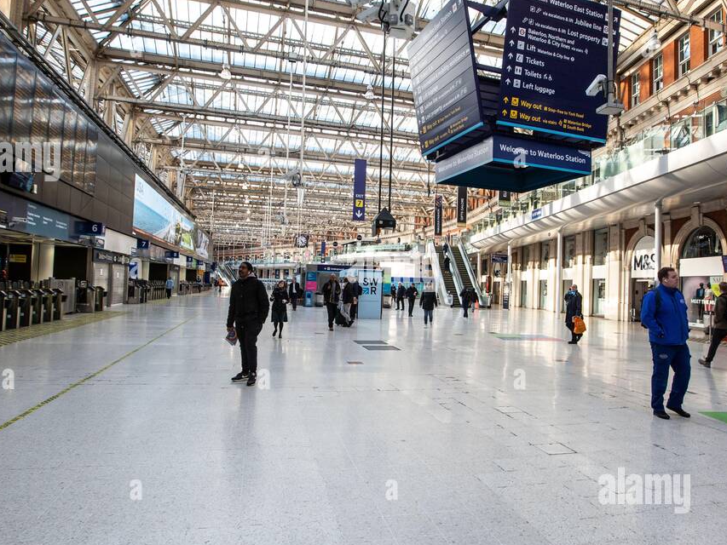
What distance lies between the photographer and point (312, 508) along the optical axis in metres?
3.08

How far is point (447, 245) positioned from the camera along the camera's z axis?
128 ft

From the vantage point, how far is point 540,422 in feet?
17.3

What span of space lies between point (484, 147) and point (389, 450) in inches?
314

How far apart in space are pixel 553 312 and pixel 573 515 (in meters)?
29.3

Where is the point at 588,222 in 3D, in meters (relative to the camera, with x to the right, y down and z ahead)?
(11.56, -2.50, 26.28)

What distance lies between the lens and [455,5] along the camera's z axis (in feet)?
36.1

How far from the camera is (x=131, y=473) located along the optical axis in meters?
3.67

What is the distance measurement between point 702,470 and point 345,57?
26.3m

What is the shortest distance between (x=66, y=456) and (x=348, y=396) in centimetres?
322

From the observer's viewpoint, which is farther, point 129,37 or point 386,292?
point 386,292

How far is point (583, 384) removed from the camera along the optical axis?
7.62 metres

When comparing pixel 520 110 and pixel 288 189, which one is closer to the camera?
pixel 520 110

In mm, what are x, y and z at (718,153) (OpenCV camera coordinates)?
(9667, -3209, 13899)

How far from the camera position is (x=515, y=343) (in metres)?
13.5

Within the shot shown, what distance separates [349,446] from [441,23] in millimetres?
10135

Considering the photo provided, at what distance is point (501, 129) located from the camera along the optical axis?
1057 centimetres

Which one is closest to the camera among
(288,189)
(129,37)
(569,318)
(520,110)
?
(520,110)

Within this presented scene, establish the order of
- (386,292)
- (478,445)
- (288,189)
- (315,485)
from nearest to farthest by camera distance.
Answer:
(315,485)
(478,445)
(386,292)
(288,189)

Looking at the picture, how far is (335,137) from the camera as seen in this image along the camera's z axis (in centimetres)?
3495

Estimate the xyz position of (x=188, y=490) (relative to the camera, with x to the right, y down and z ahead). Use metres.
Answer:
(-1.12, 1.42, 3.35)

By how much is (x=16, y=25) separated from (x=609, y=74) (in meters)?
17.4

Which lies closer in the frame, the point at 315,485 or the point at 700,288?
the point at 315,485
